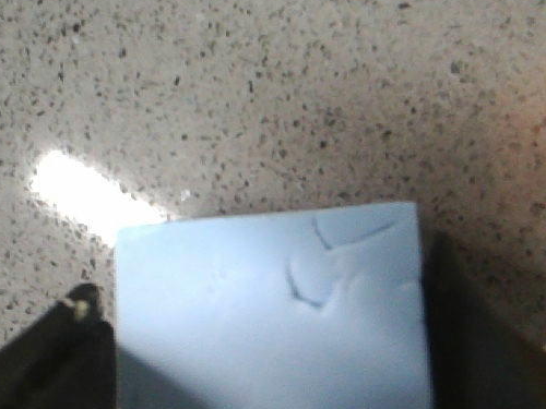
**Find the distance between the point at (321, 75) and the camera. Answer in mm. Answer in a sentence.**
The z-distance from the camera to the point at (321, 75) is 164 millimetres.

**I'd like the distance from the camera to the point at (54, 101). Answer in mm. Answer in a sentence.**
The point at (54, 101) has a depth from the camera of 167 millimetres.

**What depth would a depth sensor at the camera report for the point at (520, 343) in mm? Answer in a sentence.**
The distance between the lens and the point at (520, 343) is 87 millimetres.

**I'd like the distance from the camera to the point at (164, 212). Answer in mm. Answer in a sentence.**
In camera coordinates, the point at (164, 212) has a depth of 164 millimetres.

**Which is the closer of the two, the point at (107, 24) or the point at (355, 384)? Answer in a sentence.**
Comparing the point at (107, 24) with the point at (355, 384), the nearer to the camera is the point at (355, 384).

